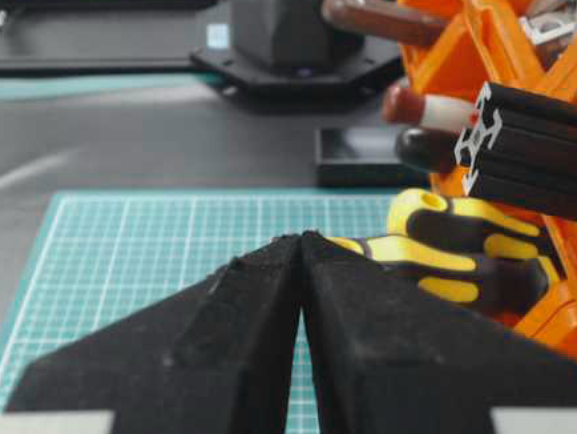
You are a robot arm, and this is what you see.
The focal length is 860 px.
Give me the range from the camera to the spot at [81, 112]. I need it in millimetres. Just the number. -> 703
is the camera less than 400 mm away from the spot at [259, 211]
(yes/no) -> no
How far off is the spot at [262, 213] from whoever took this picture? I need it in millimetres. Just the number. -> 601
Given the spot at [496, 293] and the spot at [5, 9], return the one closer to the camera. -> spot at [496, 293]
